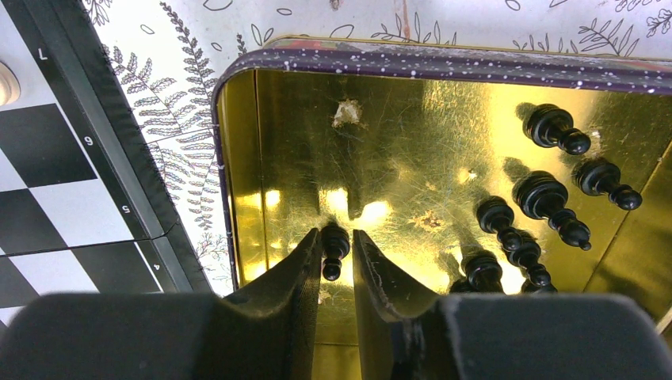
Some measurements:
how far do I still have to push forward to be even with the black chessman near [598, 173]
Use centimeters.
About 1.5 centimeters.
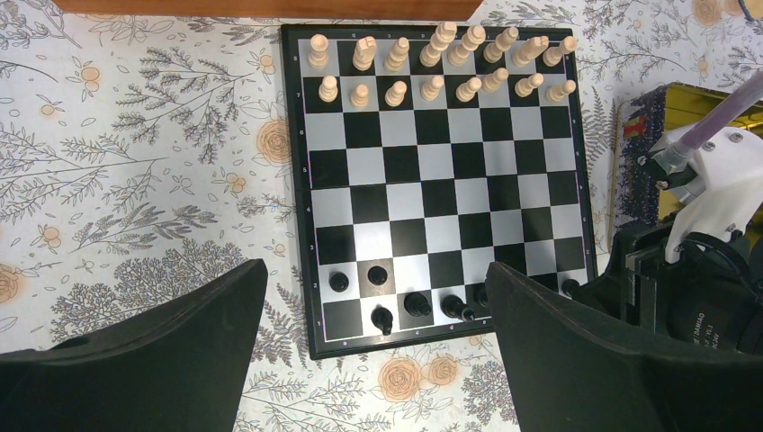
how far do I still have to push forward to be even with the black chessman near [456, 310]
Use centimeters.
About 6.9 centimeters.
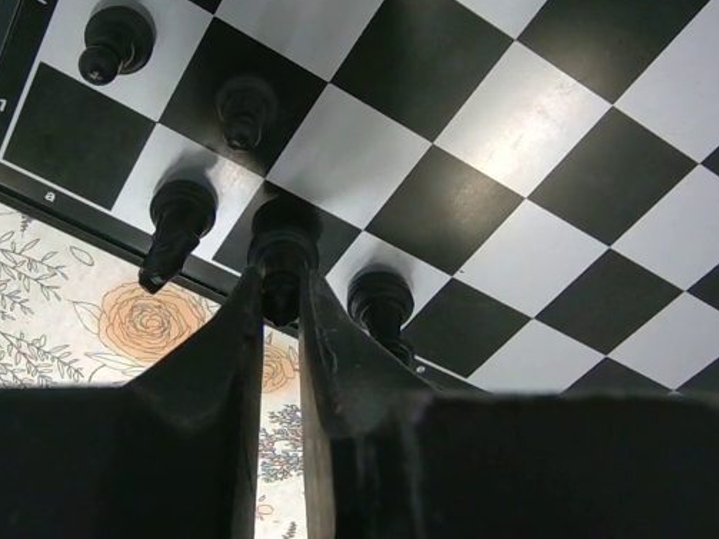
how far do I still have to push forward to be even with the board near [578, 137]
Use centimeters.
About 3.2 centimeters.
